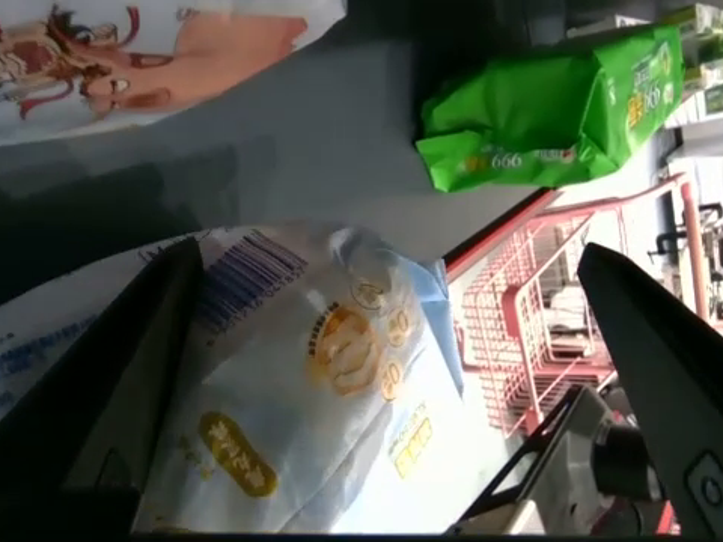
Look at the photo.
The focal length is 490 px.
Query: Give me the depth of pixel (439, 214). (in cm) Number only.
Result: 30.5
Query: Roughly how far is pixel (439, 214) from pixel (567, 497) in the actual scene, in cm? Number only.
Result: 41.6
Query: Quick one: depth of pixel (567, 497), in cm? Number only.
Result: 54.5
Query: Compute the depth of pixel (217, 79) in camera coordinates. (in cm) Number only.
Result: 12.4
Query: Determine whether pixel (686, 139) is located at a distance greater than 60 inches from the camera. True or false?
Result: True.
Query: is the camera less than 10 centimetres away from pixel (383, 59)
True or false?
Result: False.
